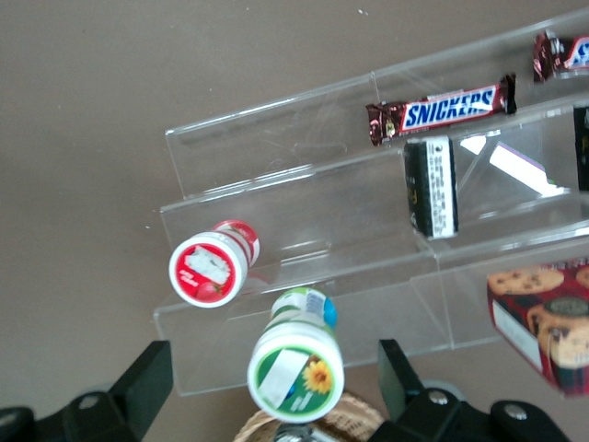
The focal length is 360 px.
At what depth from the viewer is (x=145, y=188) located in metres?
0.43

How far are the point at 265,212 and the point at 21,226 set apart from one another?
31.8 centimetres

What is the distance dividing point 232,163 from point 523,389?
0.45 meters

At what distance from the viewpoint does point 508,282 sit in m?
0.25

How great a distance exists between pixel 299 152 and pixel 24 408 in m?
0.35

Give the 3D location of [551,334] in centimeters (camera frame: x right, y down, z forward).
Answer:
(13.5, 6.1, 18.8)

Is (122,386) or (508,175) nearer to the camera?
(122,386)

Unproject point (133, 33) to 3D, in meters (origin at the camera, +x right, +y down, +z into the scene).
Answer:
(-0.188, -0.214, 0.400)

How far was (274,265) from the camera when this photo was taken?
42.7 centimetres

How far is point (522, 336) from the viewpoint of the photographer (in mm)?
218

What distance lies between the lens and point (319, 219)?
1.365 ft

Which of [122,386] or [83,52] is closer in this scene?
[122,386]

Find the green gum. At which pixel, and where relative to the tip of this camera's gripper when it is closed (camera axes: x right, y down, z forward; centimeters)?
[296,367], offset (0.9, 2.8, 4.1)

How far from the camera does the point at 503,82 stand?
13.19 inches

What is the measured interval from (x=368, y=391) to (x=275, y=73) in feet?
1.32

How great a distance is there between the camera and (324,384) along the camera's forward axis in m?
0.20

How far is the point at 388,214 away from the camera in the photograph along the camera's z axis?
40.8cm
